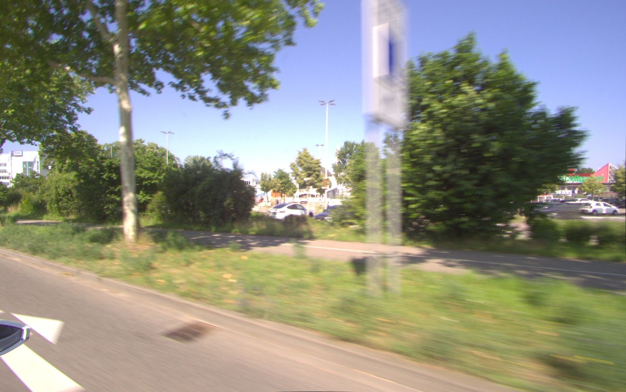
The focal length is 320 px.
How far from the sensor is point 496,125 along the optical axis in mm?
9811

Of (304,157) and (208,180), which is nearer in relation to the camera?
(208,180)

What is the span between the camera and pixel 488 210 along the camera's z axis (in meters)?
9.46

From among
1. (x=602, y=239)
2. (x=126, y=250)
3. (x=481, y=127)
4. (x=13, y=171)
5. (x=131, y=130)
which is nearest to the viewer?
(x=126, y=250)

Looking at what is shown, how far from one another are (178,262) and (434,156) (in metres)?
7.87

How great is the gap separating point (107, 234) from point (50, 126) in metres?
14.2

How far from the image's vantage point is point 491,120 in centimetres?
956

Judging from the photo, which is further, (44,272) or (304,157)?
(304,157)

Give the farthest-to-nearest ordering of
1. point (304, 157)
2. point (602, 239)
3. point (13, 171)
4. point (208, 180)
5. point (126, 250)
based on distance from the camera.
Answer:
point (13, 171) → point (304, 157) → point (208, 180) → point (602, 239) → point (126, 250)

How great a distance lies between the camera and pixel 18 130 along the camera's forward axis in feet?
56.6

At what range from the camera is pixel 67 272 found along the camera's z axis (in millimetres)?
6806

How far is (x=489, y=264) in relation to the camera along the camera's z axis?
748cm

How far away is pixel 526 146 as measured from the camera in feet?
32.1

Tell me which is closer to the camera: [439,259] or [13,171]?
[439,259]

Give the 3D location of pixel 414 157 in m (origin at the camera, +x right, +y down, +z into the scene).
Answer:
(3.67, -1.54, 11.68)

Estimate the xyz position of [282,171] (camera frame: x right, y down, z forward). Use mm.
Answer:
(-6765, -6617, 71122)

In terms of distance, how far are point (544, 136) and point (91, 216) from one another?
103 feet

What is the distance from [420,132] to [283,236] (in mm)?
6808

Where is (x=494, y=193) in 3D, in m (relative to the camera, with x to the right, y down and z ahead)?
(5.04, -0.22, 8.91)

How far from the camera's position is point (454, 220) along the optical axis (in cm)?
1020

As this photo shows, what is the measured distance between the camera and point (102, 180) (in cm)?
2257

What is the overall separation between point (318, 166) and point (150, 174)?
12.3 metres

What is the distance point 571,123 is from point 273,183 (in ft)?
138
